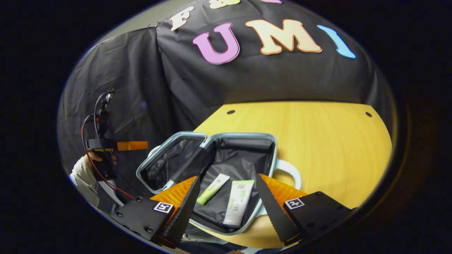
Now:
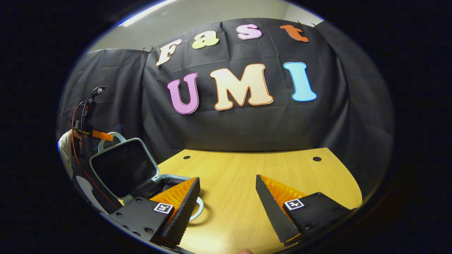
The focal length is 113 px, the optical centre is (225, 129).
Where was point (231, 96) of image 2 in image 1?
[277, 41]
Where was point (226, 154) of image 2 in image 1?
[278, 105]
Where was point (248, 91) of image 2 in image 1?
[294, 38]
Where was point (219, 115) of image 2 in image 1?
[267, 60]
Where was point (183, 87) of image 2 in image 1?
[215, 38]
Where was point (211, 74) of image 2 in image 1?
[246, 24]
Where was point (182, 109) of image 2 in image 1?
[218, 59]
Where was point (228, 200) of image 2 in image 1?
[308, 154]
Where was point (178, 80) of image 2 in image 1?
[206, 33]
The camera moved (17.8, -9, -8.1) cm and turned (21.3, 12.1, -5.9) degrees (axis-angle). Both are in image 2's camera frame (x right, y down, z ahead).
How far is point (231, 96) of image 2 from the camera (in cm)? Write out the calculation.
Same point in image 1: (277, 41)
Lens distortion: too large to triangulate
Estimated depth ≈ 65.6 cm
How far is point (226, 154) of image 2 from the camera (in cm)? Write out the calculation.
Same point in image 1: (278, 105)
Lens distortion: too large to triangulate
Estimated depth ≈ 75.6 cm
